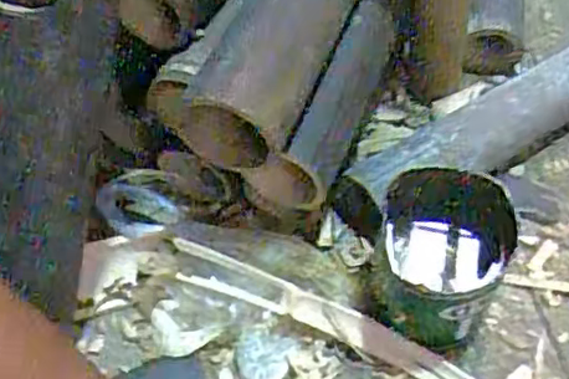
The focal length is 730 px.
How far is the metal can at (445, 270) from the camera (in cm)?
54.4
